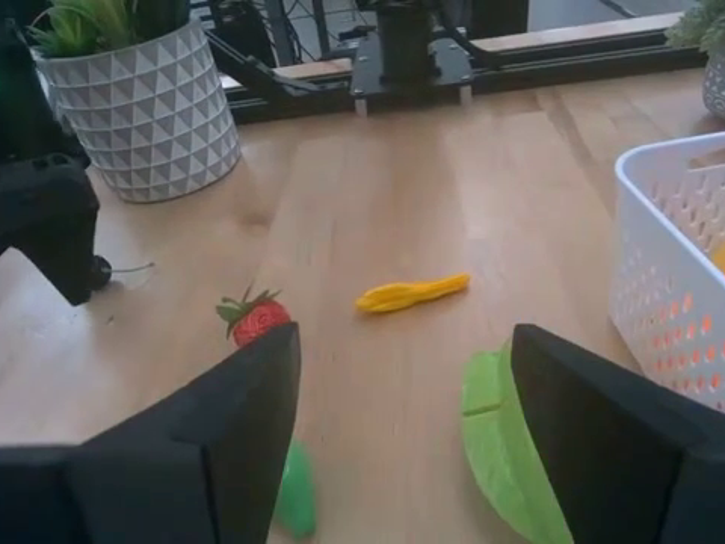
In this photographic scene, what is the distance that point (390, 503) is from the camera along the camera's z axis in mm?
200

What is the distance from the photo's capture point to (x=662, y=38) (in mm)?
508

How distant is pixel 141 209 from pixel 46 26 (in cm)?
15.6

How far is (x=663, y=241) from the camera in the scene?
179mm

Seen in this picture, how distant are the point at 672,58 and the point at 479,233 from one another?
33.3 centimetres

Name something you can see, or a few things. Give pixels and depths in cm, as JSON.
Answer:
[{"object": "light-green plastic wedge", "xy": [506, 445], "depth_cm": 18.0}]

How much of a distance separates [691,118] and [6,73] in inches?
19.03

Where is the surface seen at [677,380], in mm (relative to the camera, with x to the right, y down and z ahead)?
(130, 44, 199)

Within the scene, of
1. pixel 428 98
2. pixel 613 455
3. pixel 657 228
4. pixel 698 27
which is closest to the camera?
pixel 613 455

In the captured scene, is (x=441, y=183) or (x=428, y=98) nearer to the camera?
(x=441, y=183)

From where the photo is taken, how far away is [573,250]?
0.30 metres

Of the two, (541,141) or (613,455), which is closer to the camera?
(613,455)

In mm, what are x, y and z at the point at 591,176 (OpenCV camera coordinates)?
(171, -72, 362)

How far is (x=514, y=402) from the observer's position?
186 mm

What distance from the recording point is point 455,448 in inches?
8.45

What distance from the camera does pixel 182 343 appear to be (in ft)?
0.95

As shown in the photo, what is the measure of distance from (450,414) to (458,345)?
4.3 centimetres

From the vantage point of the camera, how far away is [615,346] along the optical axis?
243 mm
